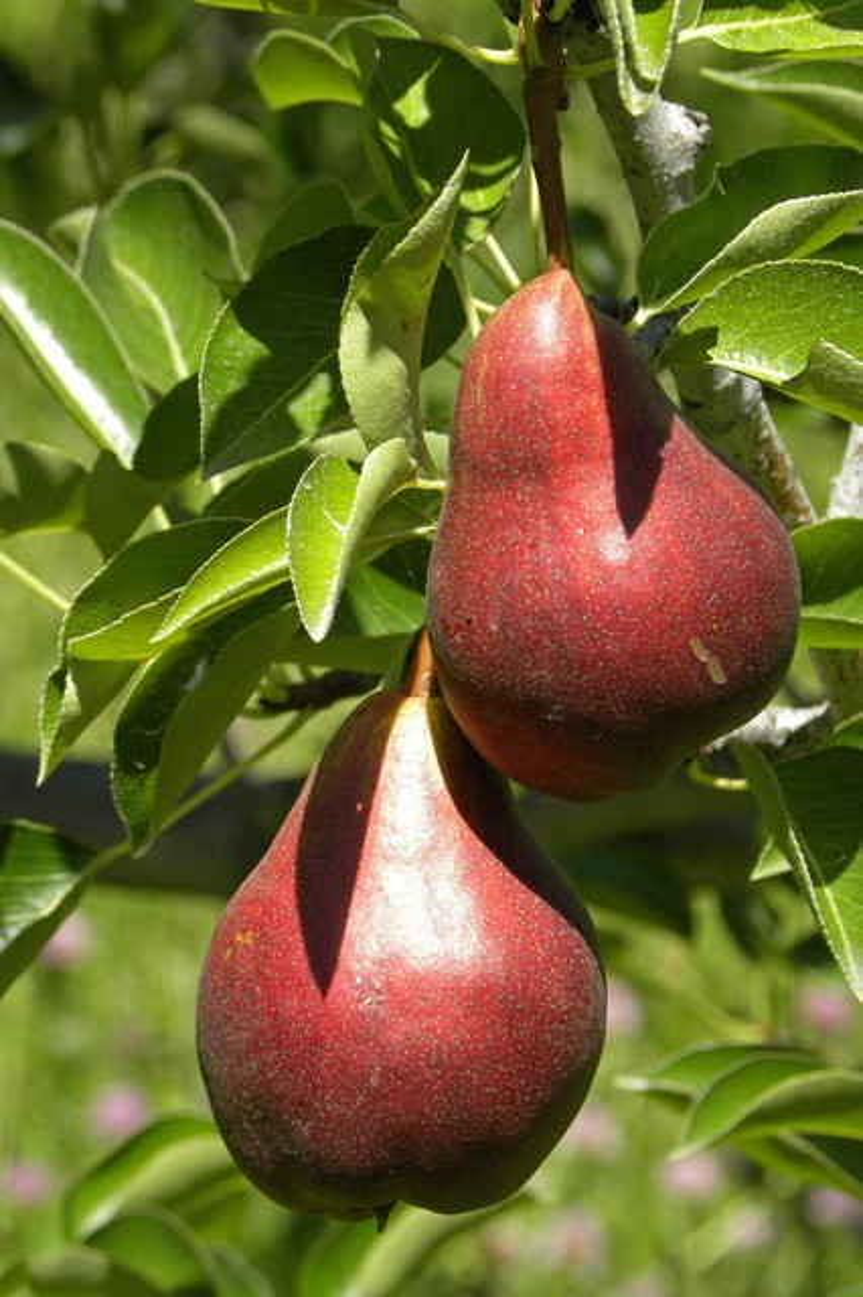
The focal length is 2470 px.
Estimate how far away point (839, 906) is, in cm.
48.1
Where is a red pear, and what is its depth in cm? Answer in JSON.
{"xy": [598, 562], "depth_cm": 42.2}
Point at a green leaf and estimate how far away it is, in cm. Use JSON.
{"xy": [394, 323], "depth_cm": 45.1}
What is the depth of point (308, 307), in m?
0.496
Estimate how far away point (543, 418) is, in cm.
43.4
